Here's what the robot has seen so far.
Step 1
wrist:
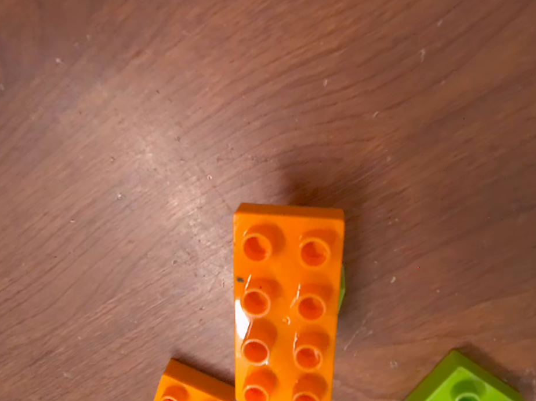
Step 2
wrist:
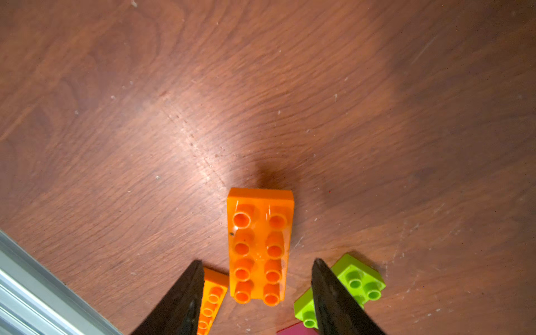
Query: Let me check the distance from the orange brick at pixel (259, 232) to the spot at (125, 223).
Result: 10.9 cm
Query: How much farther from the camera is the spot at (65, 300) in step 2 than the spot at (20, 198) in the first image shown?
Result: 2.7 cm
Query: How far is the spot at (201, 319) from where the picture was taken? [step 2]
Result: 14.8 cm
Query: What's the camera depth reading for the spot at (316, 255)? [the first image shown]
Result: 11.2 cm
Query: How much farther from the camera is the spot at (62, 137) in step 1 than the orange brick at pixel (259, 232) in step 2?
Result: 5.7 cm
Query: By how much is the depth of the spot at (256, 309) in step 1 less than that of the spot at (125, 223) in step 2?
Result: 2.3 cm
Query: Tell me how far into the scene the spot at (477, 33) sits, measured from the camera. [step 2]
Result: 8.6 cm
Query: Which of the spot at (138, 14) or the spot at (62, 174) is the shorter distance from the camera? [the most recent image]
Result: The spot at (138, 14)
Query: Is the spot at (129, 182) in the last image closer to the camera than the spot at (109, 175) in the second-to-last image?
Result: Yes
